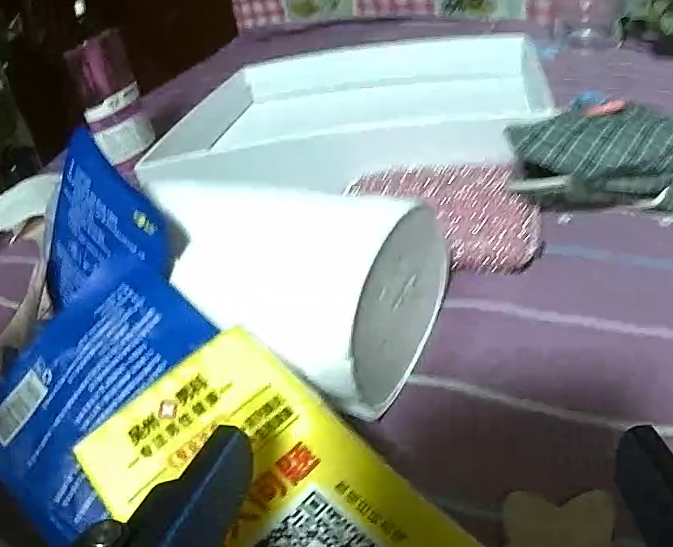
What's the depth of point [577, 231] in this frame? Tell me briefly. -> Point [577, 231] sits about 221 millimeters away.
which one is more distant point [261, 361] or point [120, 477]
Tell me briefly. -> The more distant is point [261, 361].
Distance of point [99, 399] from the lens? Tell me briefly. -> That's 153 millimeters.
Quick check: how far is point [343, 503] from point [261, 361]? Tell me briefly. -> Around 49 millimeters.
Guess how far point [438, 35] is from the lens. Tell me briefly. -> Looks like 563 millimeters.
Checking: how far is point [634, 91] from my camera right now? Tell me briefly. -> Approximately 339 millimeters.
